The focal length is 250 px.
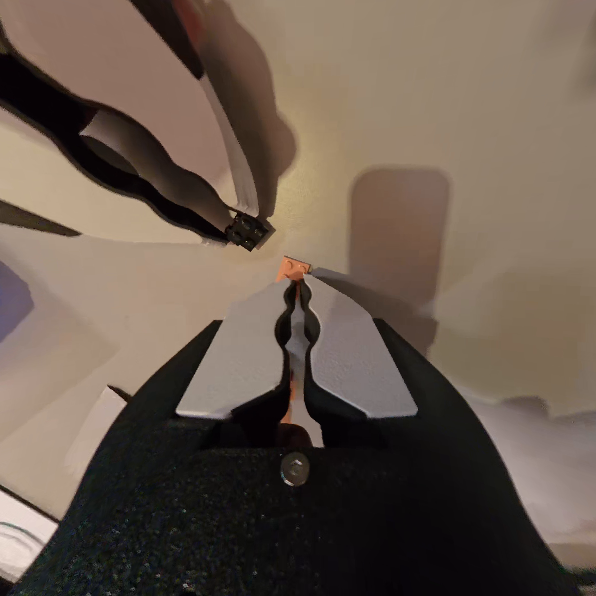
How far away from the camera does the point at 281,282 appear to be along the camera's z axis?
0.12 metres

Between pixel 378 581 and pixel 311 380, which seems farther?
pixel 311 380

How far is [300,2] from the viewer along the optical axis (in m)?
0.11

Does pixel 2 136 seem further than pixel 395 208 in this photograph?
No

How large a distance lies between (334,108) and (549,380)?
20.5 centimetres

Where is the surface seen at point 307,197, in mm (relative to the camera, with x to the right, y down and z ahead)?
(5, -53, 134)

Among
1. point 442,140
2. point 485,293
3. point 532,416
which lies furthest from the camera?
point 532,416

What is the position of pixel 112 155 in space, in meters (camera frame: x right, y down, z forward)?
(-0.088, -0.068, 0.119)

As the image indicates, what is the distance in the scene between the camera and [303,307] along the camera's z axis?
0.12 metres

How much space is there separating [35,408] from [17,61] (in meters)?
0.26

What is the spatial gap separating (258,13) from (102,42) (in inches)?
3.28

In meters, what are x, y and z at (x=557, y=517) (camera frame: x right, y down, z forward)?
(0.209, 0.177, 0.201)

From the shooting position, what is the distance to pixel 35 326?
0.595ft

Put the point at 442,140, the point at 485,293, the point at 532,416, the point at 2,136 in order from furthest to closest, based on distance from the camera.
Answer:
the point at 532,416, the point at 485,293, the point at 442,140, the point at 2,136

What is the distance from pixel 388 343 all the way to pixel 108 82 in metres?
0.11

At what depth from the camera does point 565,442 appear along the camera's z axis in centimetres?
17.5

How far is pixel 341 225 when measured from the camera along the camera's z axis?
0.14 meters

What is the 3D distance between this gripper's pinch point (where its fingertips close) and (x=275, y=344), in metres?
0.07

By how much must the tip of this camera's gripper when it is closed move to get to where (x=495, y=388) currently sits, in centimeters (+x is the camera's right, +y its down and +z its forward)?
(13.1, 6.9, 2.0)

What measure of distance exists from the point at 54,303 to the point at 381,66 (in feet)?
0.79

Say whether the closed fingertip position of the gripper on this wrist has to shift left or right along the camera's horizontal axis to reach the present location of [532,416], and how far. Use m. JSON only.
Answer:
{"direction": "right", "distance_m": 0.159}

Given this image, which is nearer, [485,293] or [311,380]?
[311,380]

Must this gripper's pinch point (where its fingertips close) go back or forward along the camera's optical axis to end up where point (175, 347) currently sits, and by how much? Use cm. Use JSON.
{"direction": "forward", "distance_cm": 3.3}

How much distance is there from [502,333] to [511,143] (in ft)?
0.34

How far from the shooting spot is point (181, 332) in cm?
17.2

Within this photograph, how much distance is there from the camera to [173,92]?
72 mm

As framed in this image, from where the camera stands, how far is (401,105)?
4.55 inches
